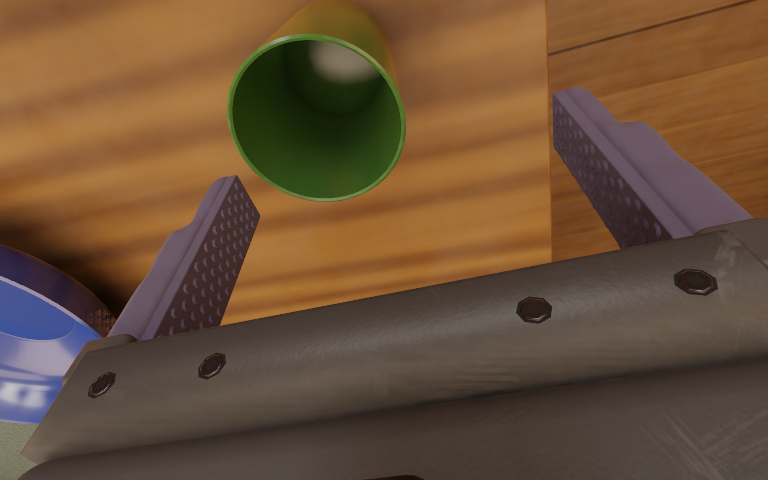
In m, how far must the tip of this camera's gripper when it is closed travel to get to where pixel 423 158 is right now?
0.13

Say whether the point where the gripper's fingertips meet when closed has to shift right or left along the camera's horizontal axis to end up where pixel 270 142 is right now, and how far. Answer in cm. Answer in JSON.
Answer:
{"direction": "left", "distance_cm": 5.5}

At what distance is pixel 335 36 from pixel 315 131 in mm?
84

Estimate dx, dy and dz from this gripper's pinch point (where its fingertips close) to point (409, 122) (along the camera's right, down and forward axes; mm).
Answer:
(13, -44, 110)

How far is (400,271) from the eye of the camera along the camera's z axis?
0.34 meters

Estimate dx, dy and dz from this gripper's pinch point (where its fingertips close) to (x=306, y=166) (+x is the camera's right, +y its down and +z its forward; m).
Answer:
(-0.040, -0.007, 0.052)

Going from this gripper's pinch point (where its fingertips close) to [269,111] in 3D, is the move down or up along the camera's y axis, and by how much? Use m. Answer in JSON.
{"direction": "up", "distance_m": 0.034}

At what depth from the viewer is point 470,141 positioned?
0.27 meters

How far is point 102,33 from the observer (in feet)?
0.74

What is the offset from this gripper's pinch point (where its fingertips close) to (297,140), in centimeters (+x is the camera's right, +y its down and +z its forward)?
(-4.7, -2.2, 6.3)

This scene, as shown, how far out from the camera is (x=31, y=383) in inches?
15.80

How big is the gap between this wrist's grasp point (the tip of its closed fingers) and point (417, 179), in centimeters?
13.8

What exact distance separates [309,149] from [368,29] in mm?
63

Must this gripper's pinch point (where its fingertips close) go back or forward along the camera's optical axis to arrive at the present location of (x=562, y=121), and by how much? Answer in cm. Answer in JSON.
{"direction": "back", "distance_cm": 2.2}

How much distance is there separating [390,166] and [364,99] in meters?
0.08

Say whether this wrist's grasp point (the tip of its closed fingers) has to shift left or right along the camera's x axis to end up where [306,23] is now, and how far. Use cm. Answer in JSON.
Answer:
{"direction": "left", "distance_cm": 3.2}

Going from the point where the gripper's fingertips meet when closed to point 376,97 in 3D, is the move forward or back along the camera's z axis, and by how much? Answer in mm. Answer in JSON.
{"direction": "forward", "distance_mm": 87}

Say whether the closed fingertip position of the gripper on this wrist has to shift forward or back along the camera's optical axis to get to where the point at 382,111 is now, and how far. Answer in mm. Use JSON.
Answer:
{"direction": "forward", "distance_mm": 67}

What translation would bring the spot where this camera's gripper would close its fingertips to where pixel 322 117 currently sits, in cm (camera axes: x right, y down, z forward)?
(-3.8, -4.1, 8.9)

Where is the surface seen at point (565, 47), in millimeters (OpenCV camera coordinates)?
(402, -426, 930)
